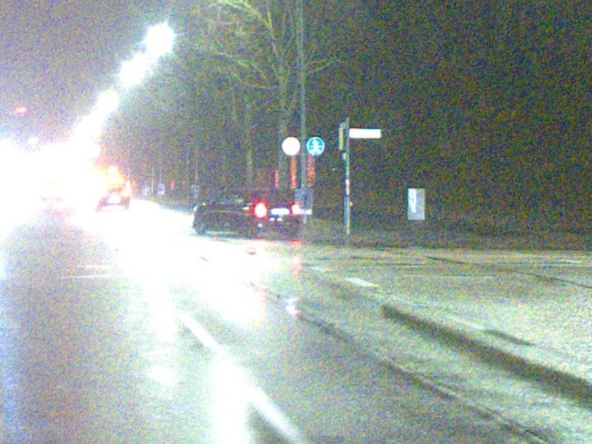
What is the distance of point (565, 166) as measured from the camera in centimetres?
5519

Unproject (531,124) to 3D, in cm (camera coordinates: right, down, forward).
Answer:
(1018, -410, 6538)

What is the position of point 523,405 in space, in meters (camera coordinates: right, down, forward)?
(1.63, 1.26, 10.88)

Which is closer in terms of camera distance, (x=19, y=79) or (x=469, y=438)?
(x=469, y=438)

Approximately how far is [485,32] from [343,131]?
2629 cm

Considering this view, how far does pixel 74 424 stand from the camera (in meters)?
9.47

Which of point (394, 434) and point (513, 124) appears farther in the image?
point (513, 124)

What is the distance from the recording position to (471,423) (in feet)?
32.8

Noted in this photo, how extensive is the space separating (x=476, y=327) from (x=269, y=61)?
1678 inches

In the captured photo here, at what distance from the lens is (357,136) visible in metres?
46.8

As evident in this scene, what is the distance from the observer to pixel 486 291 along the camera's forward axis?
826 inches

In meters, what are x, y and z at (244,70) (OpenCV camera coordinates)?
(-1.90, -5.24, 53.26)

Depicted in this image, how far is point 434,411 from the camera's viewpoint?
416 inches

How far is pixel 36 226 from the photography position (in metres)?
41.7

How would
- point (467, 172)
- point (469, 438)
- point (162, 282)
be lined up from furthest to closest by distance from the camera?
point (467, 172) → point (162, 282) → point (469, 438)

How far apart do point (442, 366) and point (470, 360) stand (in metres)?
0.65

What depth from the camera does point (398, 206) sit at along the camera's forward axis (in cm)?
6307

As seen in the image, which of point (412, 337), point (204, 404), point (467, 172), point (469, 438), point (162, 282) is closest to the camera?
point (469, 438)

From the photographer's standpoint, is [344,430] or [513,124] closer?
[344,430]

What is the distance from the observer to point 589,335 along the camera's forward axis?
617 inches

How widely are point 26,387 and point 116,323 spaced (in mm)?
4828

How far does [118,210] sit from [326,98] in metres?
26.2

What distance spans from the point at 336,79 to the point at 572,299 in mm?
33736
